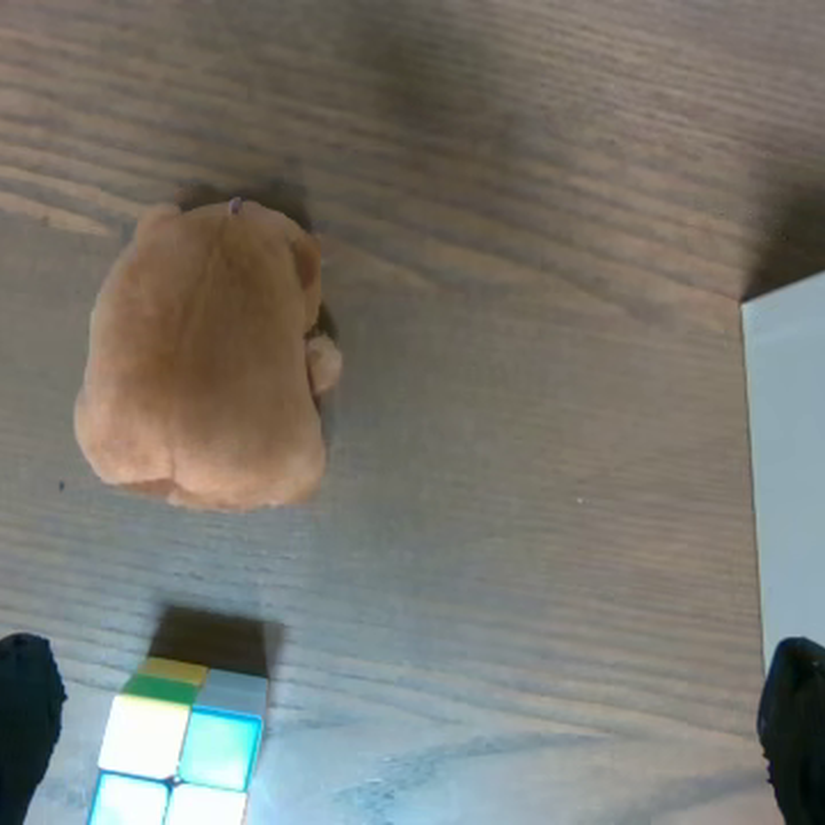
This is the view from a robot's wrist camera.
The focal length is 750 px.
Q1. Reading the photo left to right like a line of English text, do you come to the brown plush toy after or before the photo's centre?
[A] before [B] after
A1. A

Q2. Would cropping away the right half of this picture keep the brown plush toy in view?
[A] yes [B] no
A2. A

